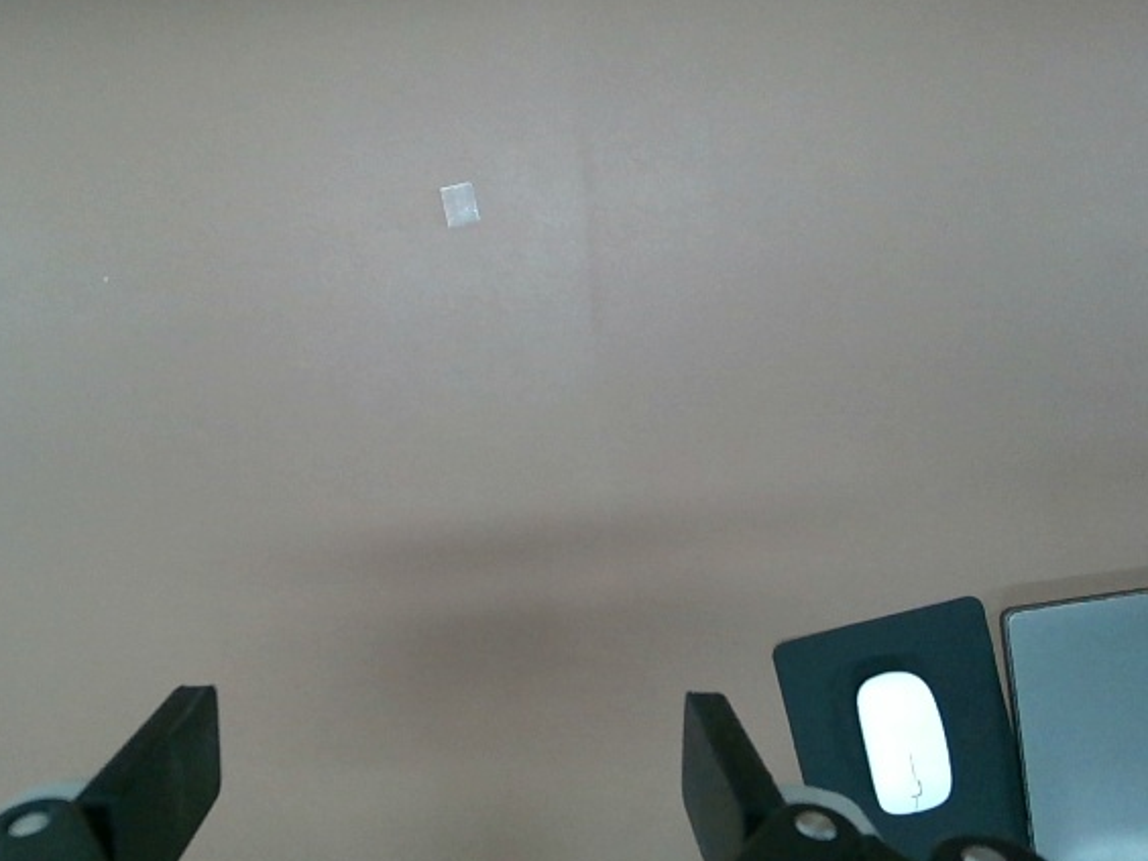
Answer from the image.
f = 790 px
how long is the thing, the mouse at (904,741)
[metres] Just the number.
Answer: 0.109
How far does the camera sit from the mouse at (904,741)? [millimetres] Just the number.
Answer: 587
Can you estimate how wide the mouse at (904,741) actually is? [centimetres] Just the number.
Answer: 5.6
